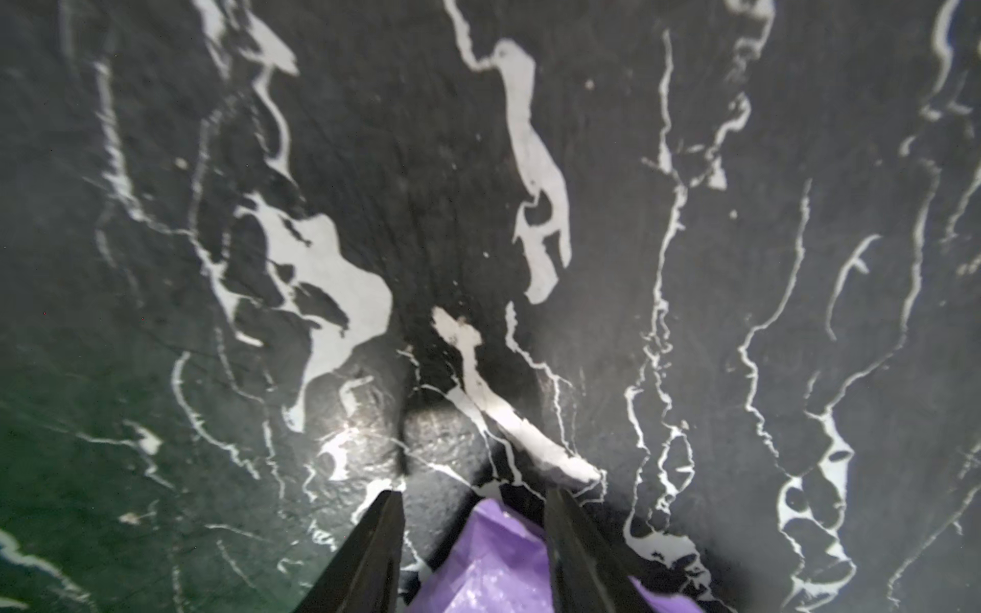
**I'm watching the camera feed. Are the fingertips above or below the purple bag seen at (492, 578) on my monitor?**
In the 2D image, the fingertips are above the purple bag seen at (492, 578).

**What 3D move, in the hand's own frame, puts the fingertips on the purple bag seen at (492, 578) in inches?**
About 0.2 inches to the right, 0.8 inches down and 0.3 inches back.

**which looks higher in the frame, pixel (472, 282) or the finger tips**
In the frame, pixel (472, 282) appears higher than the finger tips.

